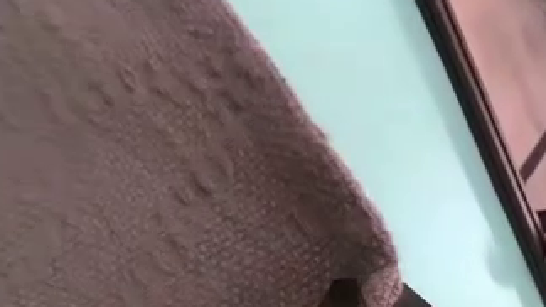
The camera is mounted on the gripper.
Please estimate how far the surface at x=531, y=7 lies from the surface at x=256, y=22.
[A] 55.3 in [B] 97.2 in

B

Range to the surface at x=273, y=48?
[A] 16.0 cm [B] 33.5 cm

B

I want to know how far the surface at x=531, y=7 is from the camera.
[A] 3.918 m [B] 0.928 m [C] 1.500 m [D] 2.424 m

D

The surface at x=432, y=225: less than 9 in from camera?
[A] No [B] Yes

A

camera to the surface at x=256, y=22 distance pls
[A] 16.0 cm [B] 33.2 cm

B

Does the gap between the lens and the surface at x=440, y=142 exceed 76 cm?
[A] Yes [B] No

B

